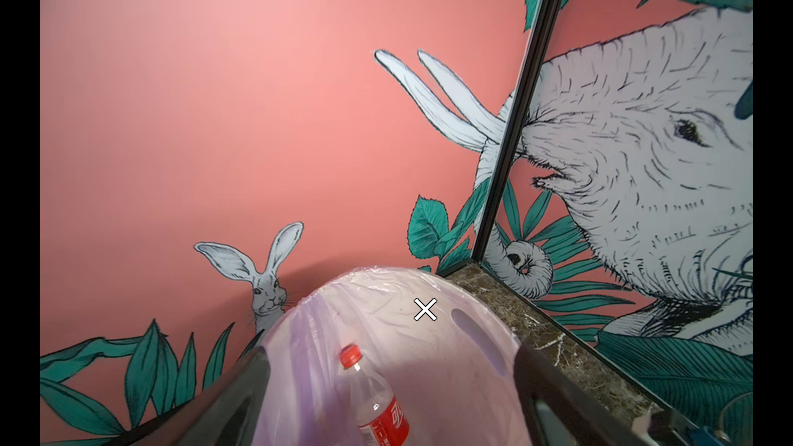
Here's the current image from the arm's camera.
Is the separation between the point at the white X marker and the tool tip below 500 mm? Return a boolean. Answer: True
